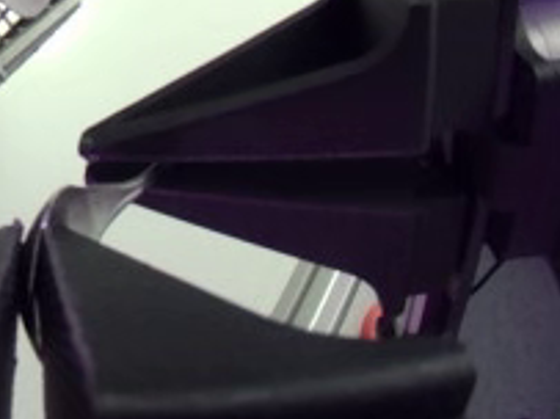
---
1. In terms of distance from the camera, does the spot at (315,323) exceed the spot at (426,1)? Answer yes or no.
Yes.
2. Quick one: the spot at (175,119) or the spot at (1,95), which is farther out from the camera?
spot at (1,95)
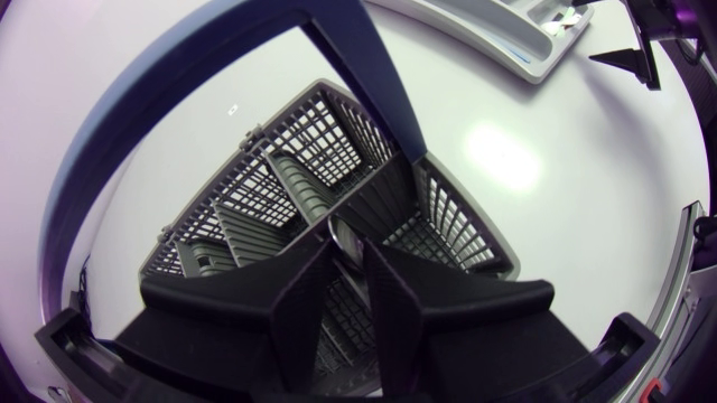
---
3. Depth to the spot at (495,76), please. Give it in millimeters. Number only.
235
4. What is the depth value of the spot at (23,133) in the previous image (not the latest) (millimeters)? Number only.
296
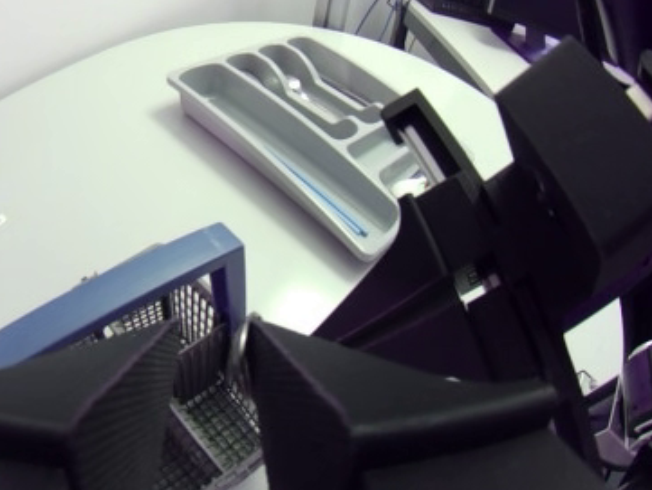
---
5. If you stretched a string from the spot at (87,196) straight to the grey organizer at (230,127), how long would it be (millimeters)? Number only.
185
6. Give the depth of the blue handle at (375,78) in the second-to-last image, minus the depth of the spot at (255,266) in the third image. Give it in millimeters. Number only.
-346
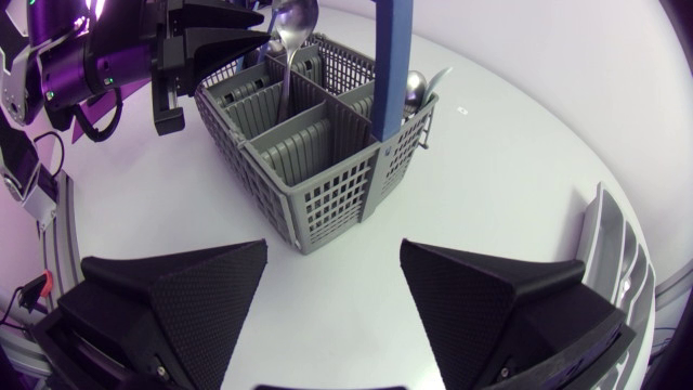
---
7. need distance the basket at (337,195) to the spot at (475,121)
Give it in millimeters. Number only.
319
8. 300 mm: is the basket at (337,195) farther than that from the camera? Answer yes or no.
No.
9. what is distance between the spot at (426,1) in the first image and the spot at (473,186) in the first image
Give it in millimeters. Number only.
49
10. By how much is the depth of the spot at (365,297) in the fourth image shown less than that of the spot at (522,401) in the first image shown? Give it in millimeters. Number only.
1983
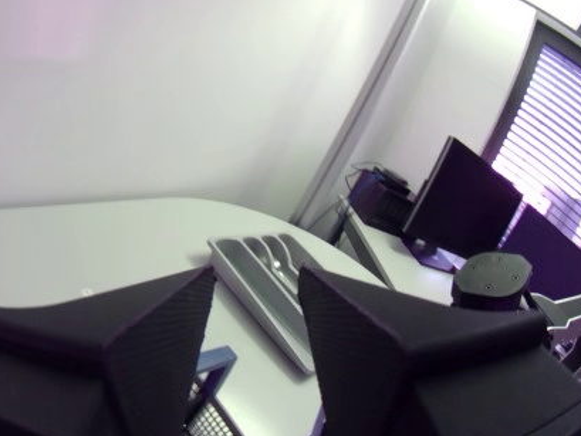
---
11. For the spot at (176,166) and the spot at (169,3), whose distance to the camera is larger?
spot at (176,166)
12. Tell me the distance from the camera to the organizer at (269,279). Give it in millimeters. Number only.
685
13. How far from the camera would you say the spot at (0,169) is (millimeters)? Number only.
435
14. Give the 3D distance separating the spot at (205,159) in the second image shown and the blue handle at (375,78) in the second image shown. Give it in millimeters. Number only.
364
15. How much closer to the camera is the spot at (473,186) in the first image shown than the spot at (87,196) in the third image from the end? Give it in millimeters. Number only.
262
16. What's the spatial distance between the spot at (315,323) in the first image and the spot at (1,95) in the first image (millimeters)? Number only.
226
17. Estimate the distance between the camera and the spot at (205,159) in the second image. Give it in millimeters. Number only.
344
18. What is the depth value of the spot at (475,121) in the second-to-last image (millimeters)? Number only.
355
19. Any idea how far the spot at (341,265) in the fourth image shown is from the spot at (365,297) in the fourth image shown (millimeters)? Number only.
37
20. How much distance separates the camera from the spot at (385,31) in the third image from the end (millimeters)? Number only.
1346
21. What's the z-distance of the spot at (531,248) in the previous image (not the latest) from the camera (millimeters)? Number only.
226
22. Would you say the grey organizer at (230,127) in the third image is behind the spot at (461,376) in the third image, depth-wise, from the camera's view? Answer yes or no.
Yes.
